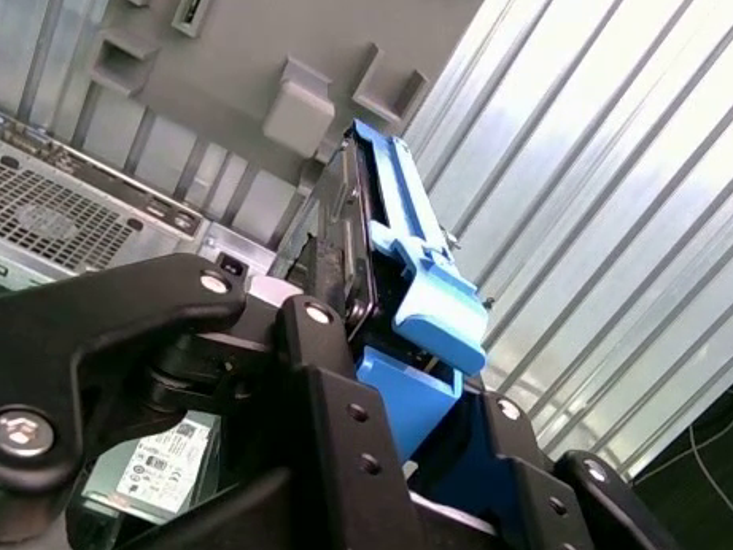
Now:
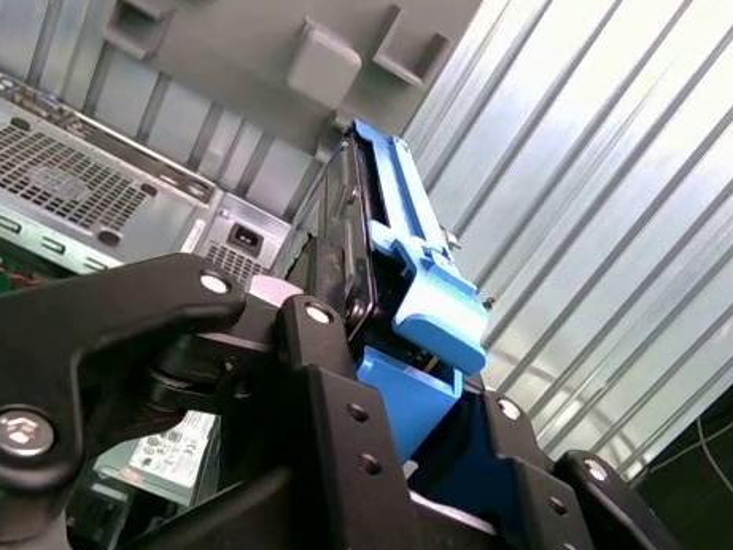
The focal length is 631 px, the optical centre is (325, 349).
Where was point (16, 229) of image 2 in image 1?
[3, 272]
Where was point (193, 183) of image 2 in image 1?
[179, 214]
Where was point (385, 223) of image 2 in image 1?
moved
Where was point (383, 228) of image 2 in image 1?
moved
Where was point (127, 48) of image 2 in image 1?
[114, 87]
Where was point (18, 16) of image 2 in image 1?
[8, 54]
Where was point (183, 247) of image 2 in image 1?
hidden
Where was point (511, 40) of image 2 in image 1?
[488, 76]
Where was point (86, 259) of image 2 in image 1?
hidden
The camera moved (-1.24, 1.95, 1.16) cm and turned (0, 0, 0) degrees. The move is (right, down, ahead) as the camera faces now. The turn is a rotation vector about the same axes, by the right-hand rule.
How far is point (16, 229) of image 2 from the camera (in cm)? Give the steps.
Same point in image 1: (3, 272)
Lens distortion: small
Without the rotation = (3, 272) rotated by (0, 0, 0) degrees = (3, 272)
Disparity in y = 272 − 229 = 43 px
Pixels from centre = 272 − 349 = -77 px
Depth = (focal length × move down − pixels from centre × move ahead) / disparity = (631 × 1.95 − (-77) × 1.16) / 43 = (1230.45 − (-89.32)) / 43 = 1319.77 / 43 = 30.7 cm
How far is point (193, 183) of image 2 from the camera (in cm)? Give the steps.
Same point in image 1: (179, 214)
Lens distortion: small
Without the rotation = (179, 214) rotated by (0, 0, 0) degrees = (179, 214)
Disparity in y = 214 − 183 = 31 px
Pixels from centre = 214 − 349 = -135 px
Depth = (focal length × move down − pixels from centre × move ahead) / disparity = (631 × 1.95 − (-135) × 1.16) / 31 = (1230.45 − (-156.6)) / 31 = 1387.05 / 31 = 44.7 cm
